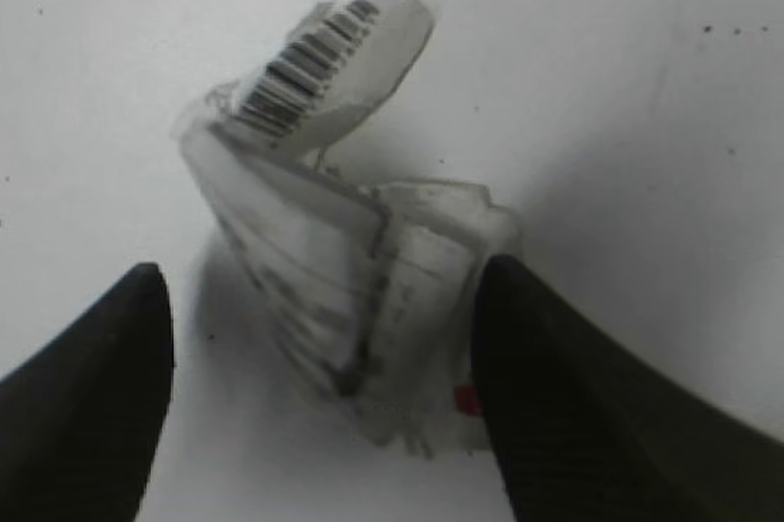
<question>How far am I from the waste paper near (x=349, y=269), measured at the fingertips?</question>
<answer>That's about 2.7 cm.</answer>
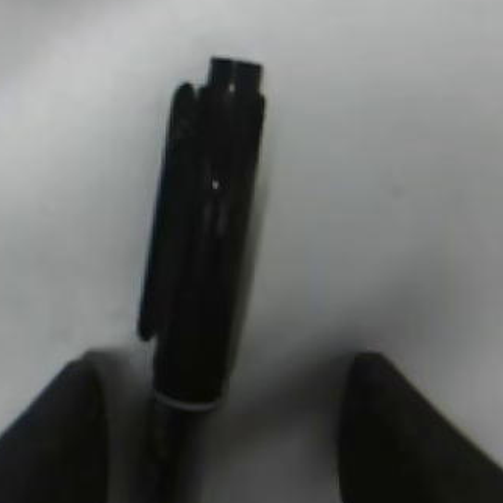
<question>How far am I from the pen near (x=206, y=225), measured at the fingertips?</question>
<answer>That's about 3.7 cm.</answer>
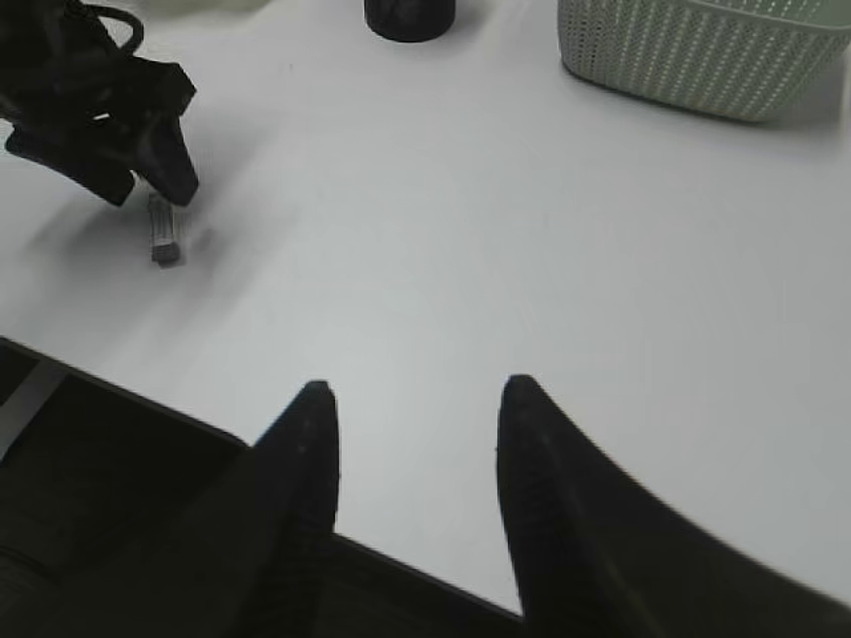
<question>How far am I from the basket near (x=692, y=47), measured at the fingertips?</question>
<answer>That's about 39.1 cm.</answer>
